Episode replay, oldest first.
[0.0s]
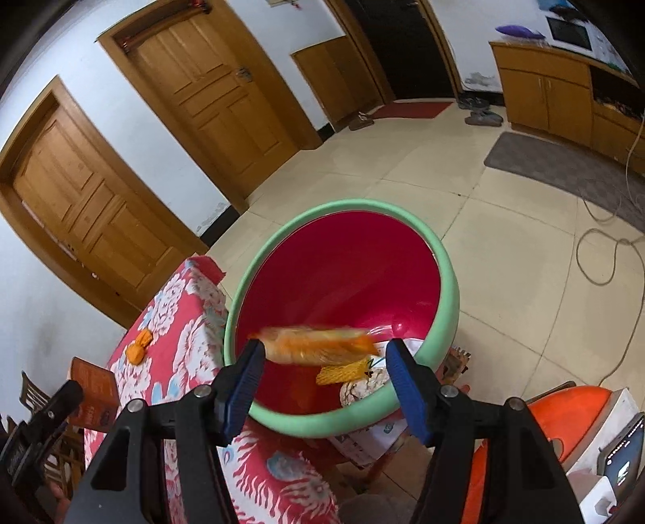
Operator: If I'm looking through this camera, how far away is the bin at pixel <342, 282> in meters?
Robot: around 0.35 m
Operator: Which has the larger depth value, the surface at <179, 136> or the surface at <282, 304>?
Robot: the surface at <179, 136>
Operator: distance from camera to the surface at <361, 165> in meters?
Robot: around 1.43 m
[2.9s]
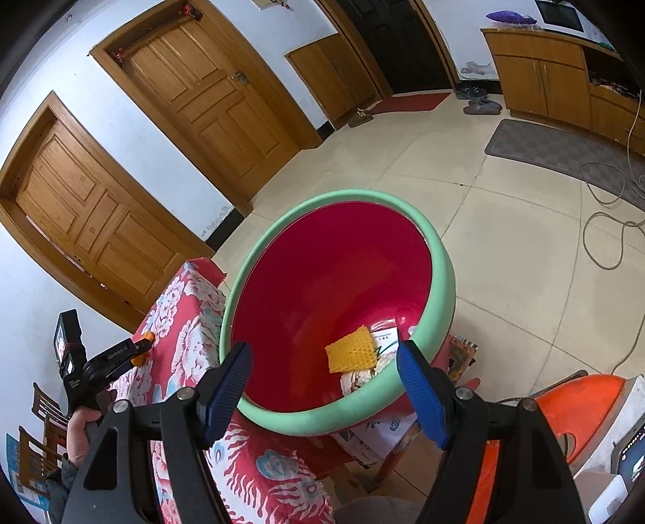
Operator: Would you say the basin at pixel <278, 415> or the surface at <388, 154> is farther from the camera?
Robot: the surface at <388, 154>
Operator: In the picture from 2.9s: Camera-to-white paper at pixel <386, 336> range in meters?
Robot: around 0.39 m
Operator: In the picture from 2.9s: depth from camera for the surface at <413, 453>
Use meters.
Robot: around 0.47 m
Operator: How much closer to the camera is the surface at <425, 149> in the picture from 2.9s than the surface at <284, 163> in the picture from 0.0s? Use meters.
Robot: 0.96 m
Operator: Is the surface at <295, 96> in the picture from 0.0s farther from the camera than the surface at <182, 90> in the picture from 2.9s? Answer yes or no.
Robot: yes
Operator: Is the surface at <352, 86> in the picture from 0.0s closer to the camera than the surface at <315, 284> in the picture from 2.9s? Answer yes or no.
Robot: no
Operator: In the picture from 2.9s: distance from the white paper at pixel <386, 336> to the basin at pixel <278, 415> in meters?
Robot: around 0.27 m
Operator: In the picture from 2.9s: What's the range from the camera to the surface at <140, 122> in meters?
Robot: around 1.07 m
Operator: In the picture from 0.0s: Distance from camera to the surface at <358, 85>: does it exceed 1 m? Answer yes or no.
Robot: yes
